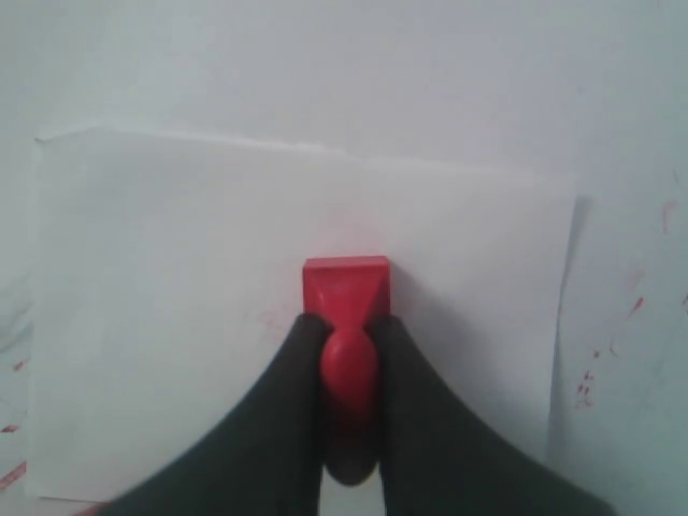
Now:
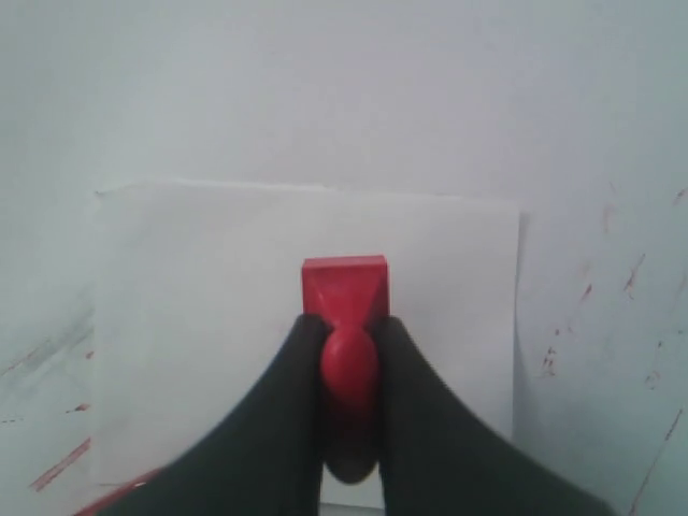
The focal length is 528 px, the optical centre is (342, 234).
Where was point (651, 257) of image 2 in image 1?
out of view
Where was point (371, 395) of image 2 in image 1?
on the gripper
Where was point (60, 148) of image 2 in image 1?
out of view
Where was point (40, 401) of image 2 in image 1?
out of view
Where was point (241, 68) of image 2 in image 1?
out of view
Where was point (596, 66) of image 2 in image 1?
out of view
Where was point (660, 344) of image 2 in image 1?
out of view
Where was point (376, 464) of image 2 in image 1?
on the gripper
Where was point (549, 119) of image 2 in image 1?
out of view
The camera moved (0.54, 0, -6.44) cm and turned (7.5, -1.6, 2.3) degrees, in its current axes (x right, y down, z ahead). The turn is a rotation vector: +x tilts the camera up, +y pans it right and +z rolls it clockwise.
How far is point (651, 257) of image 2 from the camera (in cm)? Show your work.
Match in image 1: out of view, so can't triangulate
Estimated depth ≈ 17.1 cm
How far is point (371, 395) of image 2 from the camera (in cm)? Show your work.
Match in image 1: it moves with the camera, so can't triangulate
Estimated depth ≈ 9.8 cm
